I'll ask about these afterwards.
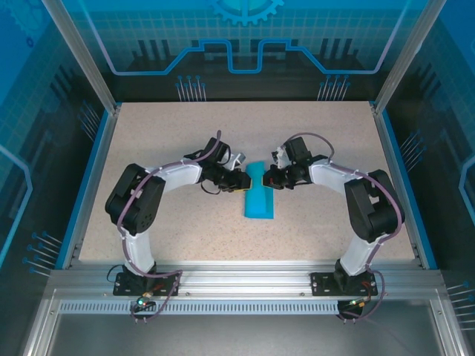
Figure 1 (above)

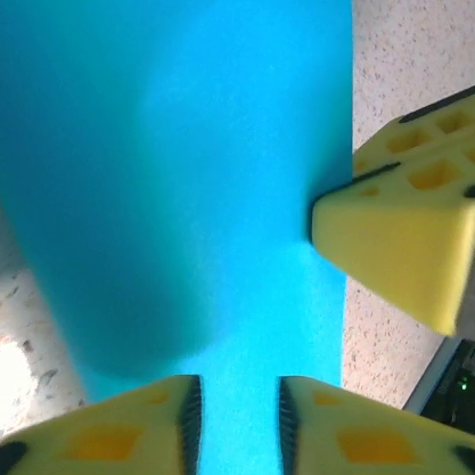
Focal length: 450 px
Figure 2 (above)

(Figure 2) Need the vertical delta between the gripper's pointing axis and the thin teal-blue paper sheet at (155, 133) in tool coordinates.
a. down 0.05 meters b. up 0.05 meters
b
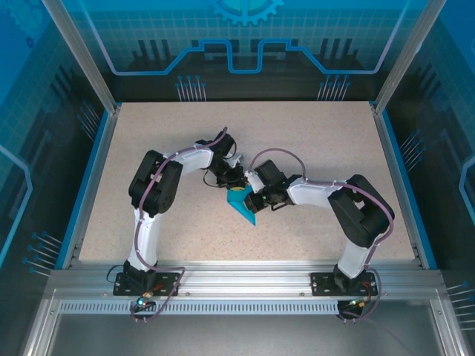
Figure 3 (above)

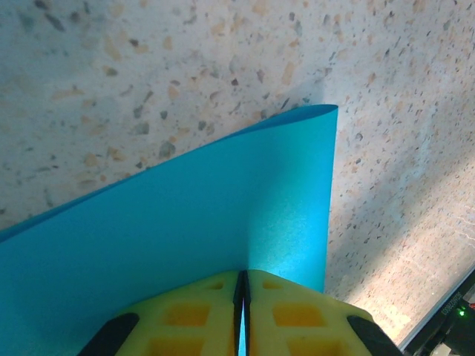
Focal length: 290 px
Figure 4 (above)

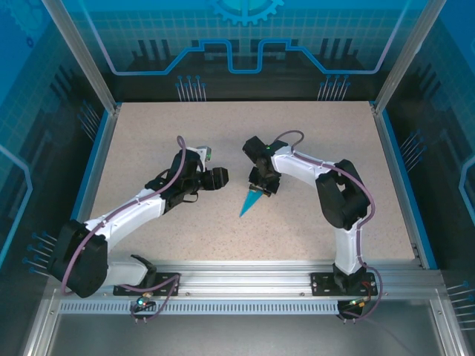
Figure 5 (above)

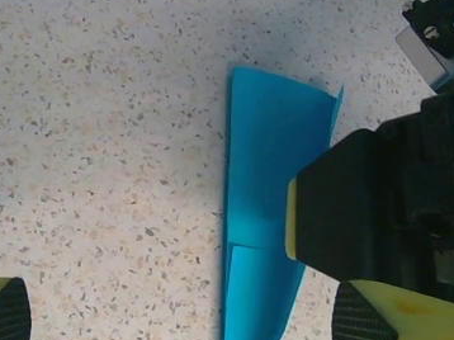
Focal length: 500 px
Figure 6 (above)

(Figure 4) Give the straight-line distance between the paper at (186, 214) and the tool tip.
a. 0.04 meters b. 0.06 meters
a
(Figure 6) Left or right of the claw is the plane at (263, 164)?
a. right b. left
a
